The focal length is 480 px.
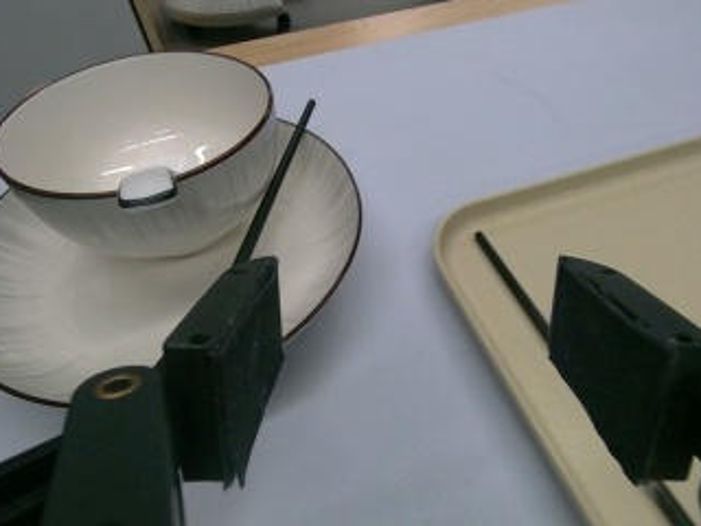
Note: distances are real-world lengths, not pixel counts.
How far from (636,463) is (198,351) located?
0.230 ft

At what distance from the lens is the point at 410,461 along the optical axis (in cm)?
17.7

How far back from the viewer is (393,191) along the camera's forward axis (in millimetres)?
273

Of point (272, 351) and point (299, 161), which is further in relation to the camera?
point (299, 161)

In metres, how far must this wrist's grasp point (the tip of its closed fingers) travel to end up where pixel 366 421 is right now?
0.093

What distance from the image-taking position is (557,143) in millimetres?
294

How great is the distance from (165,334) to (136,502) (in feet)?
0.575

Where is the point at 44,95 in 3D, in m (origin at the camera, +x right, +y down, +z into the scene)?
(-0.145, -0.080, 0.230)

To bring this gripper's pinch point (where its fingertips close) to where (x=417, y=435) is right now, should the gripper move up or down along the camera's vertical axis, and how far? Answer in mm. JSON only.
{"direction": "down", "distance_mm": 59}

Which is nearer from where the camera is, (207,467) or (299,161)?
(207,467)

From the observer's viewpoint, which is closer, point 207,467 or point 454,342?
point 207,467

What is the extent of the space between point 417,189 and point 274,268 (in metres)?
0.189

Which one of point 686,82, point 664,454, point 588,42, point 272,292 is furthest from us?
point 588,42

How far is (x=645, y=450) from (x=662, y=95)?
0.336 metres

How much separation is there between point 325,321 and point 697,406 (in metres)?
0.165

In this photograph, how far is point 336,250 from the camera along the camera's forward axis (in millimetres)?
223

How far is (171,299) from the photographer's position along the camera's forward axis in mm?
226

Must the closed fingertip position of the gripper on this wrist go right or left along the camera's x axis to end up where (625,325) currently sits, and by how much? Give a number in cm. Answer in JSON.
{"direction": "right", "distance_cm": 3.1}

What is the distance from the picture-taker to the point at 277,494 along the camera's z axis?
0.567ft

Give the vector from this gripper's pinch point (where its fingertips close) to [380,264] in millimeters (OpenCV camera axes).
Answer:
(1, -7, 126)

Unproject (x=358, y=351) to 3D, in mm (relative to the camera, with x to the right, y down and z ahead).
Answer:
(3, 39, 209)

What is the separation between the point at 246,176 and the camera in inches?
7.87

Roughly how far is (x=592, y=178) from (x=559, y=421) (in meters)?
0.144

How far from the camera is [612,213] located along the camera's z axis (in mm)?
249

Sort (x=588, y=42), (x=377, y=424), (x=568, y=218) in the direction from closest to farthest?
(x=377, y=424) → (x=568, y=218) → (x=588, y=42)

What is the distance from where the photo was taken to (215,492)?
0.574 ft

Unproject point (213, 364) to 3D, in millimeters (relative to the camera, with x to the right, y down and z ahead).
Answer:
(-20, 15, 69)
